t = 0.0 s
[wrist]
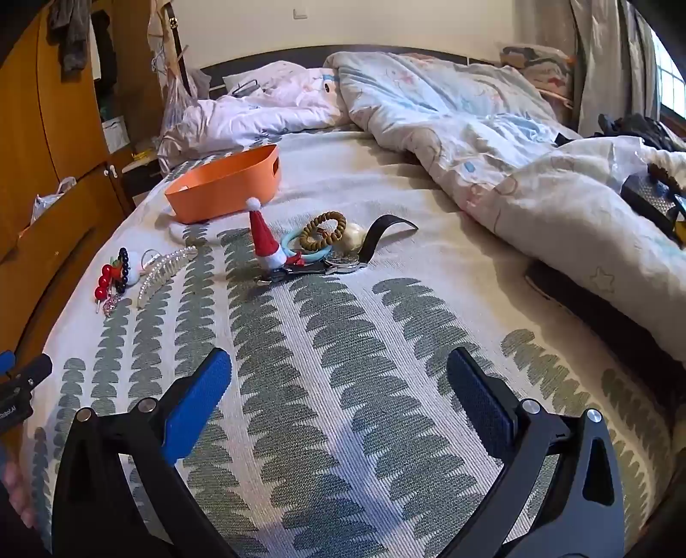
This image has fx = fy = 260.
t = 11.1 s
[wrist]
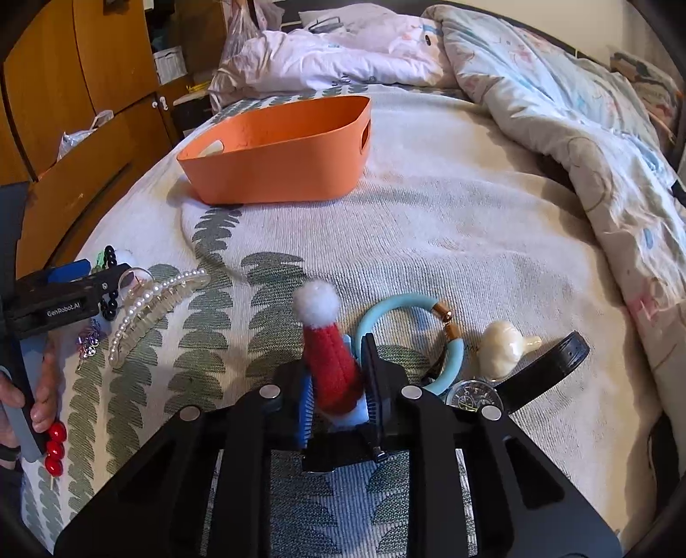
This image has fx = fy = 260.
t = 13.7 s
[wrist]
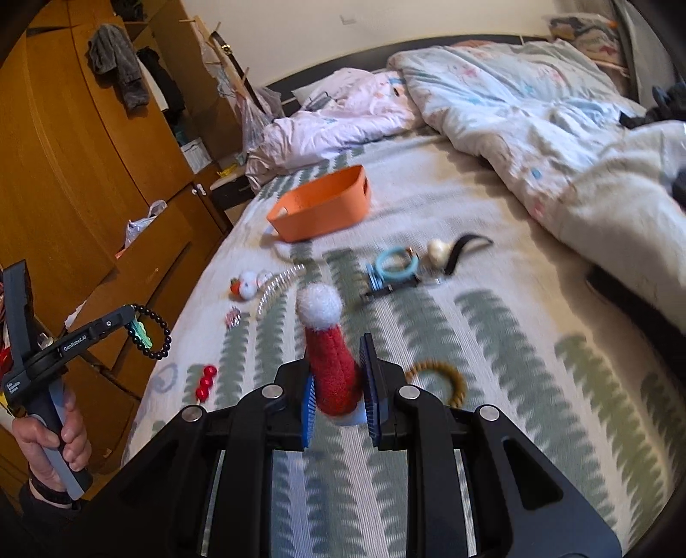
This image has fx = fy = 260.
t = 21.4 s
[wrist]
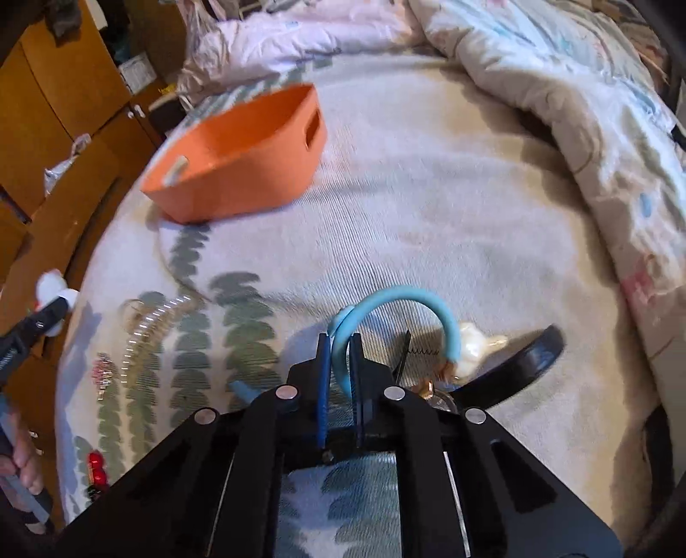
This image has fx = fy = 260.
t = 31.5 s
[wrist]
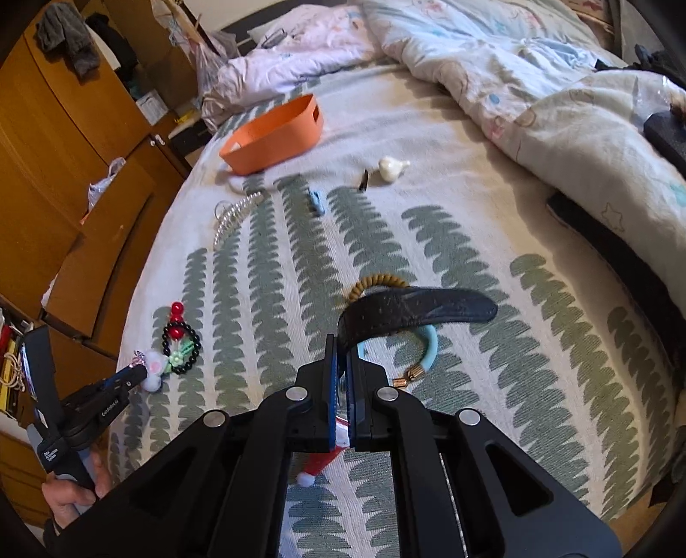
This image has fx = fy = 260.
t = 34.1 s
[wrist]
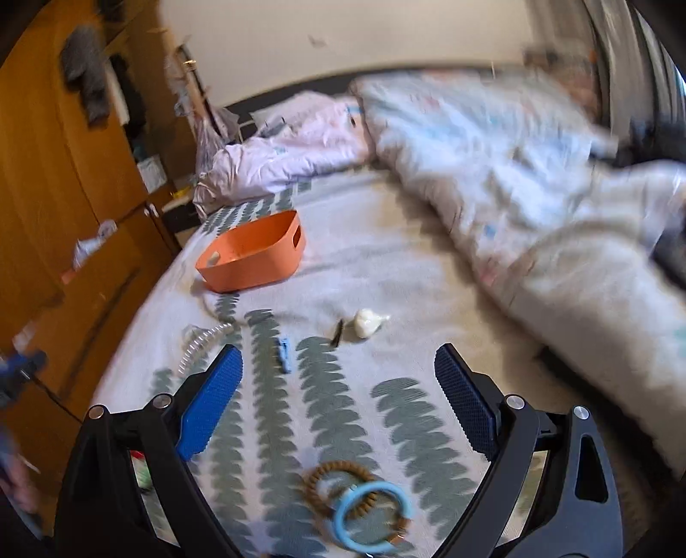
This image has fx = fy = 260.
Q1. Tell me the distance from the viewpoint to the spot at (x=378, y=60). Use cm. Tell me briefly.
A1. About 119.5 centimetres.

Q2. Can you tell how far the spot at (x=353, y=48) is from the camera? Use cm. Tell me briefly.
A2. Estimated at 115.2 centimetres.

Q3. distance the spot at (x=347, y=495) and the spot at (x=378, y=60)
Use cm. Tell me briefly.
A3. Roughly 180.0 centimetres.

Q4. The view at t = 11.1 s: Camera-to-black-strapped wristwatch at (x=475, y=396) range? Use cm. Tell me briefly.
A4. 11.5 centimetres from the camera.

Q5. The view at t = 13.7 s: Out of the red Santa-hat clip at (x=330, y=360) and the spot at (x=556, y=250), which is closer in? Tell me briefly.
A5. That would be the red Santa-hat clip at (x=330, y=360).

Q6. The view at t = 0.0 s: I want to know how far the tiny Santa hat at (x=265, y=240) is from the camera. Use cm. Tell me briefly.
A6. It's about 24.3 centimetres away.

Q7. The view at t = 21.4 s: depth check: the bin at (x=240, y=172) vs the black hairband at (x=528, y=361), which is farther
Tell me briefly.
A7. Looks like the bin.

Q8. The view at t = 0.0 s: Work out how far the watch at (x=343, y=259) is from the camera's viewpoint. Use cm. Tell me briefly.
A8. Roughly 26.8 centimetres.

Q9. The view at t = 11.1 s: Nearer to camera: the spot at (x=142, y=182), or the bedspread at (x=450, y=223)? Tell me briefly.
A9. The bedspread at (x=450, y=223), it seems.

